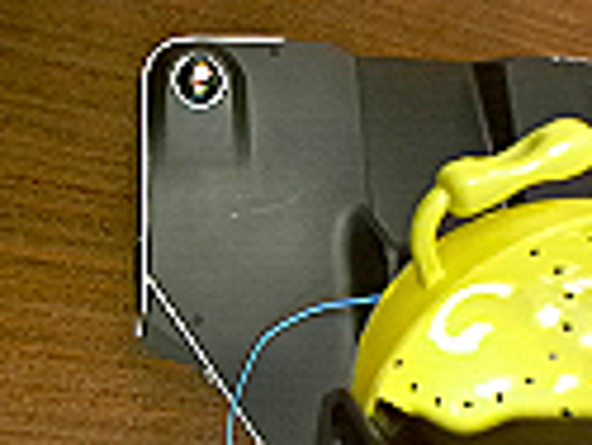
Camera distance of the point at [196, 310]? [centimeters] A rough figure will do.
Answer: 41 cm.
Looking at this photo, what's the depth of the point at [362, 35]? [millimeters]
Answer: 568 mm.
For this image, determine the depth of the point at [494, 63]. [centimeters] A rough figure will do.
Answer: 55 cm.
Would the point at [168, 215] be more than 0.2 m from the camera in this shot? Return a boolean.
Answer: True
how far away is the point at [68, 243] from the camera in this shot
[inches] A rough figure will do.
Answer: 20 in.
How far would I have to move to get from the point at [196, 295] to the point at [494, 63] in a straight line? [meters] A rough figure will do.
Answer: 0.46 m.
